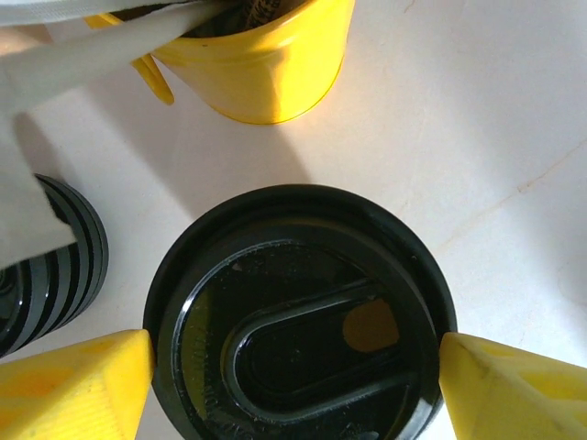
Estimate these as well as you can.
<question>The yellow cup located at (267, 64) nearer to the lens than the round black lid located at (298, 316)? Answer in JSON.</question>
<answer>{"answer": false}</answer>
